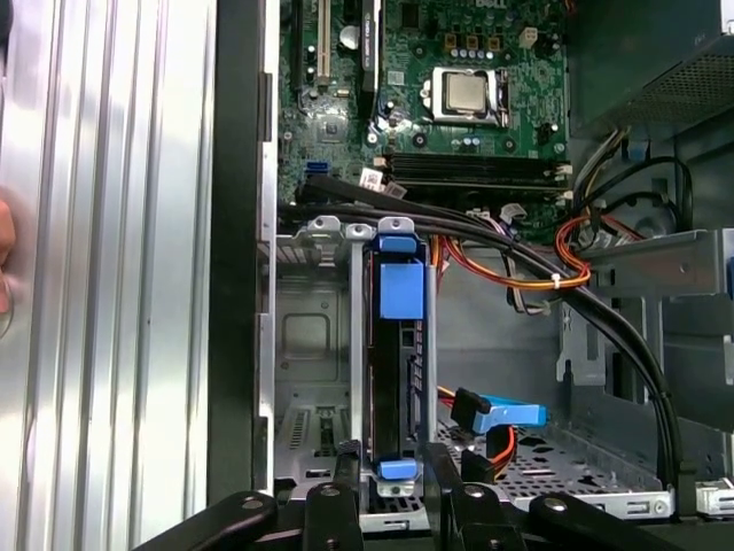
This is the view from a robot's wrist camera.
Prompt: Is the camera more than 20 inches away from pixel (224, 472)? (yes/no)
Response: no

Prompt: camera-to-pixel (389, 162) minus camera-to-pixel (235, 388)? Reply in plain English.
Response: Pixel (389, 162) is farther by 6.2 inches.

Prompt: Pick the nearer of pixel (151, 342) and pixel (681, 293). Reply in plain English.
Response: That would be pixel (681, 293).

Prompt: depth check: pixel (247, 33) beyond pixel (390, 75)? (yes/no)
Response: no

